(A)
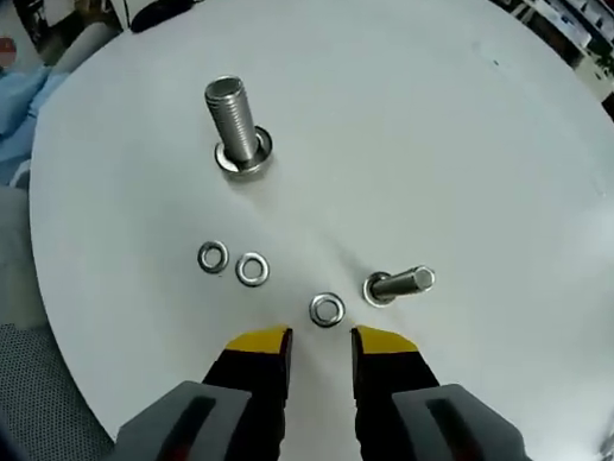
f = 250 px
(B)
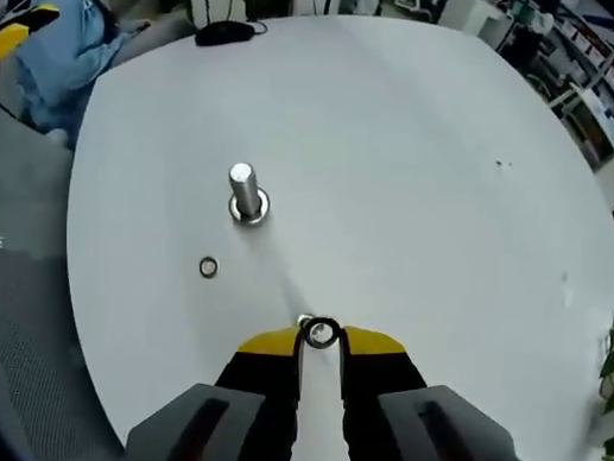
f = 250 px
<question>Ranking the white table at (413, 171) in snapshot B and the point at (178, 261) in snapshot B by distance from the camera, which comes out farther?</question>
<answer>Depth comparison of the white table at (413, 171) in snapshot B and the point at (178, 261) in snapshot B: the farther is the white table at (413, 171) in snapshot B.</answer>
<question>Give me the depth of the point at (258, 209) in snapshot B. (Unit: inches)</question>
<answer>The distance between the lens and the point at (258, 209) in snapshot B is 8.3 in.</answer>
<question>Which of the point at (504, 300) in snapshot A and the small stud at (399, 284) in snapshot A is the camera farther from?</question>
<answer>For the point at (504, 300) in snapshot A versus the small stud at (399, 284) in snapshot A, the deeper object is the point at (504, 300) in snapshot A.</answer>
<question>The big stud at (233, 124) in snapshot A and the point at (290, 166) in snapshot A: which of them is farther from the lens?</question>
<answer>Of the big stud at (233, 124) in snapshot A and the point at (290, 166) in snapshot A, the camera is farther from the point at (290, 166) in snapshot A.</answer>
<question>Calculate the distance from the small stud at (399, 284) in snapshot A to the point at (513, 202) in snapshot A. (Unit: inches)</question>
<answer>A straight line from the small stud at (399, 284) in snapshot A to the point at (513, 202) in snapshot A would be 5.9 in long.</answer>
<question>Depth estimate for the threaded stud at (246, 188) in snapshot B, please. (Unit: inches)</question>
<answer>The distance from the camera to the threaded stud at (246, 188) in snapshot B is 6.9 in.</answer>
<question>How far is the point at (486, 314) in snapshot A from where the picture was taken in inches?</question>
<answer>The point at (486, 314) in snapshot A sits 5.0 in from the camera.</answer>
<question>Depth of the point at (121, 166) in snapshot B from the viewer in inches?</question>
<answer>The scene depth at the point at (121, 166) in snapshot B is 9.2 in.</answer>
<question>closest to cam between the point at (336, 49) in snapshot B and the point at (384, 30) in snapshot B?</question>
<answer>Comparing the point at (336, 49) in snapshot B and the point at (384, 30) in snapshot B, the smaller distance from the camera belongs to the point at (336, 49) in snapshot B.</answer>
